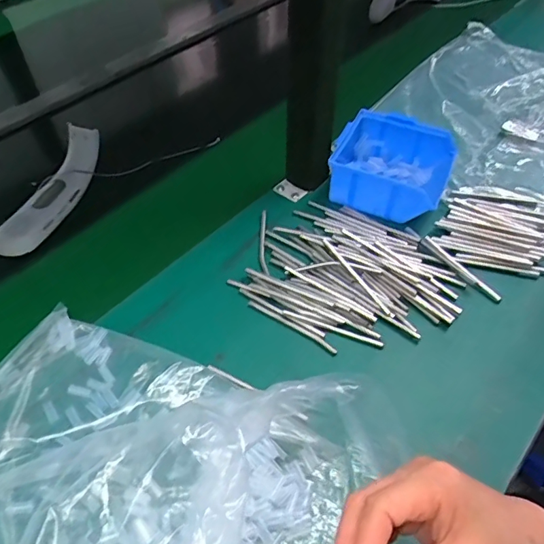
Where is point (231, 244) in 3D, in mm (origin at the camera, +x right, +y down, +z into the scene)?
(-48, -32, 557)

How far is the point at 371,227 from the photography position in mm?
572

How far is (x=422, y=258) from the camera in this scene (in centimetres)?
53.9

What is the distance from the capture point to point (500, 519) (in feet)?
0.87

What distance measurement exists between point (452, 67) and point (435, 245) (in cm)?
40.8

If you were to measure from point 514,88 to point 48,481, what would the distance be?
0.83m

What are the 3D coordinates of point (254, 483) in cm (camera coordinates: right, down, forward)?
(-1.4, 16.6, 37.1)

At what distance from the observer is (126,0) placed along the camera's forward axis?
1.44 m

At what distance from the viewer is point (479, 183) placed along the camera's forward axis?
0.63 metres

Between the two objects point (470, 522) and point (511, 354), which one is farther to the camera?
point (511, 354)

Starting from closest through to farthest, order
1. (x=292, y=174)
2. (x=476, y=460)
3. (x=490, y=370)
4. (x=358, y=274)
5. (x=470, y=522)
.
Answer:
(x=470, y=522) → (x=476, y=460) → (x=490, y=370) → (x=358, y=274) → (x=292, y=174)

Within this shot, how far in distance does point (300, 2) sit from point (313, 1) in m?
0.02

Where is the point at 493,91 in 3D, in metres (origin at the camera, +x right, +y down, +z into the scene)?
(0.359, -0.293, 0.769)

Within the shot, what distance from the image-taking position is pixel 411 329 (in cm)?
48.1

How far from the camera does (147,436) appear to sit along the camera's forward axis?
1.350 ft

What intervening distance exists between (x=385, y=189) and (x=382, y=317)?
0.513 feet

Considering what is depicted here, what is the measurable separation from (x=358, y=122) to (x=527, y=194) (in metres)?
0.24

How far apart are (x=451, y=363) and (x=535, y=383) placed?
7.7 centimetres

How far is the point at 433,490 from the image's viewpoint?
262mm

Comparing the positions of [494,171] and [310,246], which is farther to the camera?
[494,171]

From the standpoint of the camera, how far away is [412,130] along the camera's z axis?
606 millimetres

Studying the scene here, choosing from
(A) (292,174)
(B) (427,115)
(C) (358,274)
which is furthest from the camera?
(B) (427,115)

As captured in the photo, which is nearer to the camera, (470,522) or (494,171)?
(470,522)
